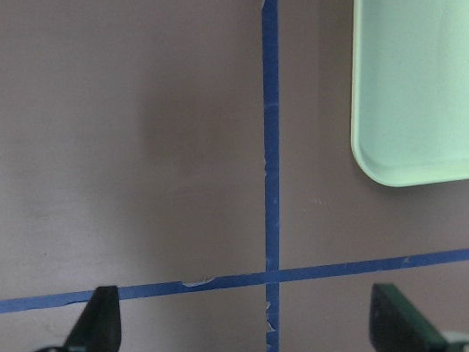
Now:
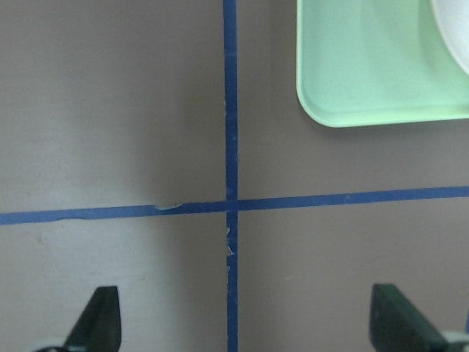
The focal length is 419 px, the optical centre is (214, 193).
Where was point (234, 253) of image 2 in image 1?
[275, 329]
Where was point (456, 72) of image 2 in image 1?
out of view
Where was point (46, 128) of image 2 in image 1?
[52, 201]
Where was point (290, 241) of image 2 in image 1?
[340, 312]
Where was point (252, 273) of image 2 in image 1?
[296, 350]
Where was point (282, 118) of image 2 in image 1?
[332, 176]
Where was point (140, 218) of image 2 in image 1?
[166, 297]
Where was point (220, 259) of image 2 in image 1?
[259, 337]
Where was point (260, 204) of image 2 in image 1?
[305, 274]
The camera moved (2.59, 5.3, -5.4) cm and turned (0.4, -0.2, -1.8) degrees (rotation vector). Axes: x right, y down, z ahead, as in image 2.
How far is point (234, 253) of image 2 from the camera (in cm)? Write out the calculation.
In image 1: (275, 329)
Lens distortion: small
With the camera's turn undone = (275, 329) rotated by (-0.4, 0.2, 1.8) degrees = (272, 334)
Shift in y = 334 - 253 = 81 px
Pixels from centre = 334 - 193 = 141 px
Depth = (focal length * move down - pixels from centre * move ahead) / shift = (419 * 5.3 - 141 * (-5.4)) / 81 = (2220.7 - (-761.4)) / 81 = 2982.1 / 81 = 36.8 cm
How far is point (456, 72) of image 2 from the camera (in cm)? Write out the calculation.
In image 1: out of view, so can't triangulate
Depth ≈ 33.4 cm
